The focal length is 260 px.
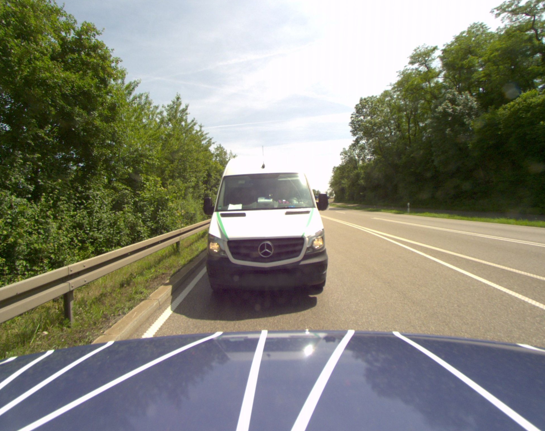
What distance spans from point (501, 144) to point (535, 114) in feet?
14.2

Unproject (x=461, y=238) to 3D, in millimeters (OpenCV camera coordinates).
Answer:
(7114, 852, 9950)

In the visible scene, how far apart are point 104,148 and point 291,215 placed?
289 inches

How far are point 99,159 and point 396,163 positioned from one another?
42.9m

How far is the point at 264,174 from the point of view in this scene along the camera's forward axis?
505 centimetres

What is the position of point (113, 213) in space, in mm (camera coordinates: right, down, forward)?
(-5809, -97, 9185)

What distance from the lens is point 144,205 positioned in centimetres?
978

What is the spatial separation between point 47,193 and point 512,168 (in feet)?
111

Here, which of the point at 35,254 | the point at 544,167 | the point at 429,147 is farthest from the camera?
the point at 429,147

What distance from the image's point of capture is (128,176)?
960cm

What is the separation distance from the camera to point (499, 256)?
702 centimetres

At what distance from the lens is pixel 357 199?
6479cm

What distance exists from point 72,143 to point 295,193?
562 centimetres

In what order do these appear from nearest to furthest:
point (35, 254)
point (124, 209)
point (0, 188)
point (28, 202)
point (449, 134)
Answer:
point (0, 188), point (35, 254), point (28, 202), point (124, 209), point (449, 134)

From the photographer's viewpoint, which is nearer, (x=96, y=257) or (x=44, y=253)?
(x=44, y=253)

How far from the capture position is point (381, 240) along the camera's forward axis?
10.0 metres

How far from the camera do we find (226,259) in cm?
363

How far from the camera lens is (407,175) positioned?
118 ft

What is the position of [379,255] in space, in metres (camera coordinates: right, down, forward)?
(3.08, 1.14, 7.57)

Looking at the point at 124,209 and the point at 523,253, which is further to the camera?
the point at 124,209

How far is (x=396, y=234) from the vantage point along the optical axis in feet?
37.9

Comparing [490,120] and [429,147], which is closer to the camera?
[490,120]

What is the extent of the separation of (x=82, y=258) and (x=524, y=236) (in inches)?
580
